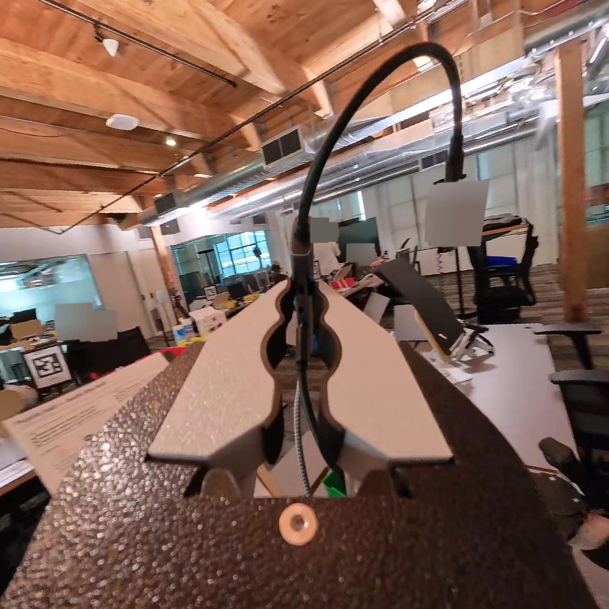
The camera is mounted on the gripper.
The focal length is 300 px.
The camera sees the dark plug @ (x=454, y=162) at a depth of 7.6 in.
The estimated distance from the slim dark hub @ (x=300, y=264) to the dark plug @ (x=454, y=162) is 5.3 in.
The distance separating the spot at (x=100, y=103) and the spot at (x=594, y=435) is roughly 168.0 in.
